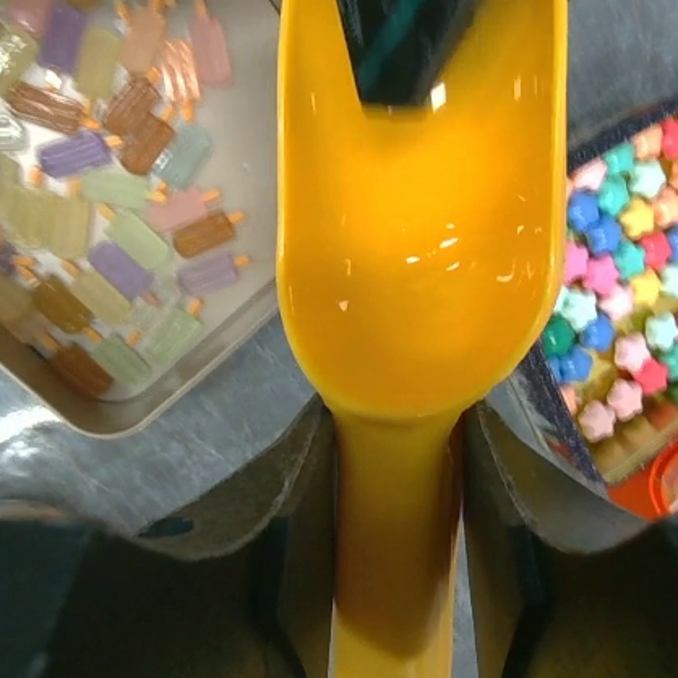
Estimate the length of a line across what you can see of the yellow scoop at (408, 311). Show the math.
Actual size ≈ 5.6 cm
Opposite edges: (280, 311), (546, 313)
Size in pixels = √((546 - 280)² + (313 - 311)²) = 266 px
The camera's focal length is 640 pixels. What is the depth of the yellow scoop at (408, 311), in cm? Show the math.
Distance from the camera = focal length × actual size / size in pixels = 640 × 5.6 / 266 = 13.5 cm
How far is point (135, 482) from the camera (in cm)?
30.6
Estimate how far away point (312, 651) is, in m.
0.083
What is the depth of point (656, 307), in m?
0.395
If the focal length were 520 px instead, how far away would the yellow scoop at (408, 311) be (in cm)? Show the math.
Distance from the camera = focal length × actual size / size in pixels = 520 × 5.6 / 266 = 10.9 cm
